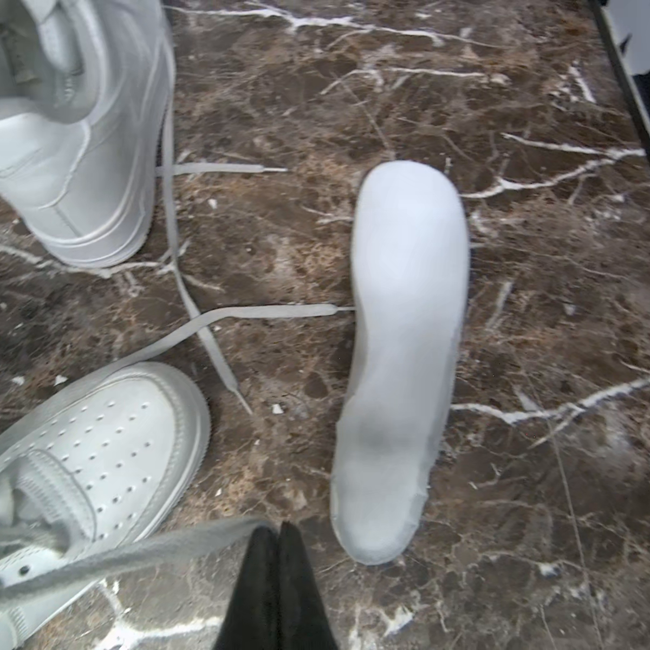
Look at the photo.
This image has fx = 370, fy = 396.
Operator: Is the breadth of the shoe near (408, 258) smaller than 10 centimeters?
Robot: yes
Operator: In this picture, how far from the camera is the shoe near (408, 258)? Measure in centimetres. No need to be exact.
Robot: 25 centimeters
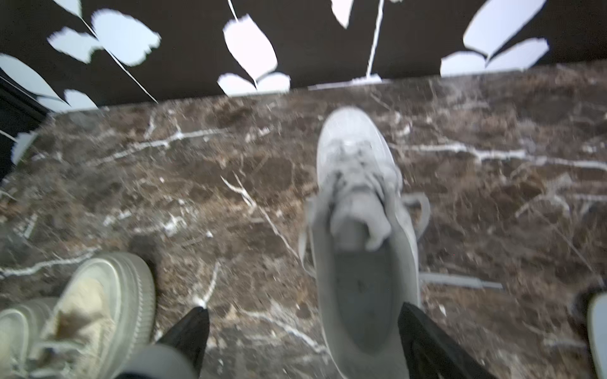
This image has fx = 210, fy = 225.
Operator: Is the breadth of the soft grey padded tongue smaller than 2 centimeters?
Robot: no
Operator: In this picture, how far from the camera is the shoe near (98, 327)? Measure in centimetres. No need to be exact.
Robot: 22 centimeters
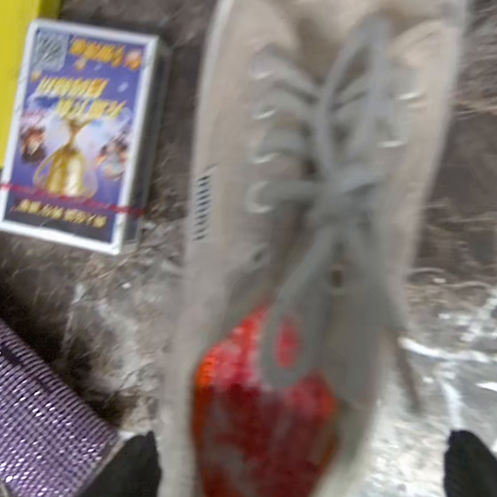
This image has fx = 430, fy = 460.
Operator: Is the breadth of the small box near (87, 114) smaller than 3.2 centimeters?
Robot: no
Operator: In this picture, how far from the camera is the small box near (87, 114)? Measure in centimetres. No need to be exact.
Robot: 19 centimeters
